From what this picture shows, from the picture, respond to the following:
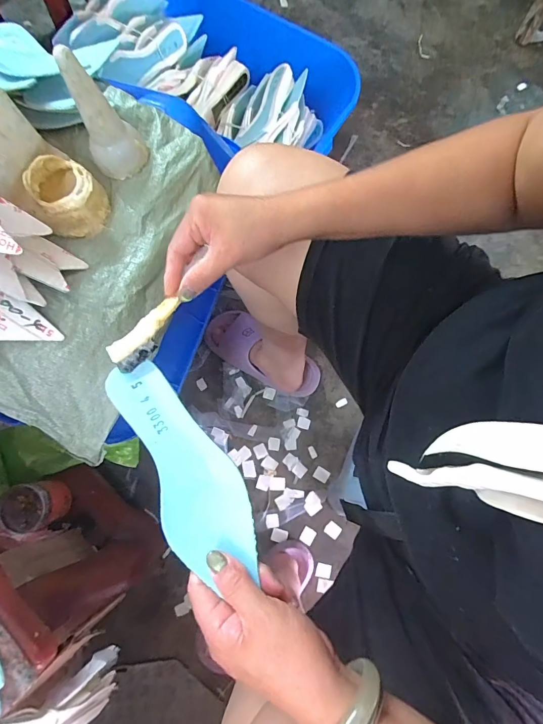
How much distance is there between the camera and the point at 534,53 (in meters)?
1.05

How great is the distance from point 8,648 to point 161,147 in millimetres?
575

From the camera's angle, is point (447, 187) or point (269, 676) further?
point (447, 187)

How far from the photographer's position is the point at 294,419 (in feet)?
2.72

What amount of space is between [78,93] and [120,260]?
0.18 metres

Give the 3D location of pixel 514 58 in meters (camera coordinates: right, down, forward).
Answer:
(0.681, -0.851, 1.054)

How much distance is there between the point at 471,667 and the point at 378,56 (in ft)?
4.40

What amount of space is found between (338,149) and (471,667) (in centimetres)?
107.0

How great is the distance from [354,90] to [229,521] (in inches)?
36.86

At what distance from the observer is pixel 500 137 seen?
30.2cm

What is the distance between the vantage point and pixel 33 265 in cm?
44.1

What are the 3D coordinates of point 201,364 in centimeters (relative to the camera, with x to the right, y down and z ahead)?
(-16.0, 0.5, 86.0)

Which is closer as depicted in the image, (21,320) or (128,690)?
(21,320)

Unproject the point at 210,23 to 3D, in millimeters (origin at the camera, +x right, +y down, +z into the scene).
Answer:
(-138, -770, 855)

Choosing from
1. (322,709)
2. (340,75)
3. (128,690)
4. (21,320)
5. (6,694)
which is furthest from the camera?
(340,75)

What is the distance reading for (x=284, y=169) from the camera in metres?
0.42

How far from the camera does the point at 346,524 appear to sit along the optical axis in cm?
78.4

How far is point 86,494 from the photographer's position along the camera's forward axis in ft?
2.36

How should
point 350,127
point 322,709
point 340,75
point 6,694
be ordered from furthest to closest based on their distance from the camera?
point 350,127 > point 340,75 > point 6,694 > point 322,709

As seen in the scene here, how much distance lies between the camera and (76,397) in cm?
47.3

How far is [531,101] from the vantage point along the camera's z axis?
1019mm

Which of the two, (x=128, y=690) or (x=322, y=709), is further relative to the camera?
(x=128, y=690)

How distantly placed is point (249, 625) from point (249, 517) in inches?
2.98
